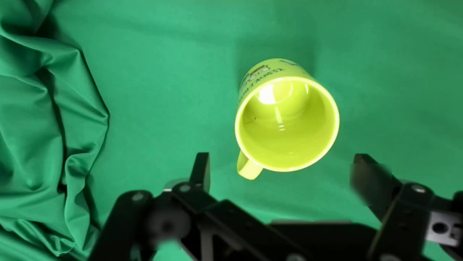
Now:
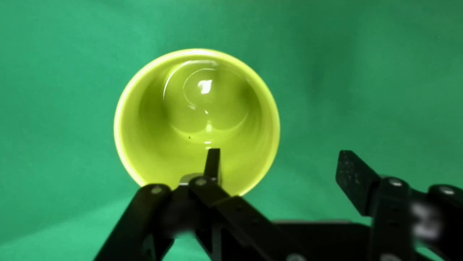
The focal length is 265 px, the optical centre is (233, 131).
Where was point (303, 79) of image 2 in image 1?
[341, 83]
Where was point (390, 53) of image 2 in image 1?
[412, 60]
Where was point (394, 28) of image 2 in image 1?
[415, 40]
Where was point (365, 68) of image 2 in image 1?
[391, 72]
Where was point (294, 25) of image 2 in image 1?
[334, 44]
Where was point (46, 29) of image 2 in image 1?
[154, 61]
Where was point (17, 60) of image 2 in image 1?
[134, 83]
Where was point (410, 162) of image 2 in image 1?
[427, 142]
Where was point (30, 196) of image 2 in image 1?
[144, 173]
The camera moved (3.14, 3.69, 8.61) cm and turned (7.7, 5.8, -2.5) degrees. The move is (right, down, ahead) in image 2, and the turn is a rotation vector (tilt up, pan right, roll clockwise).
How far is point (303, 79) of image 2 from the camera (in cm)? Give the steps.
Same point in image 1: (341, 83)
Lens distortion: small
Corrected for the turn = (341, 83) rotated by (-7.7, -5.8, 2.5) degrees = (311, 124)
Parallax in y = 124 - 79 = 45 px
Pixels from centre = 124 - 131 = -7 px
Depth = (focal length · move down - pixels from centre · move ahead) / parallax = (265 · 3.69 - (-7) · 8.61) / 45 = (977.85 - (-60.27)) / 45 = 1038.12 / 45 = 23.1 cm
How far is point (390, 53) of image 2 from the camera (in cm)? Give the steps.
Same point in image 1: (412, 60)
Lens distortion: small
Corrected for the turn = (412, 60) rotated by (-7.7, -5.8, 2.5) degrees = (374, 107)
Parallax in y = 107 - 53 = 54 px
Pixels from centre = 107 - 131 = -24 px
Depth = (focal length · move down - pixels from centre · move ahead) / parallax = (265 · 3.69 - (-24) · 8.61) / 54 = (977.85 - (-206.64)) / 54 = 1184.49 / 54 = 21.9 cm
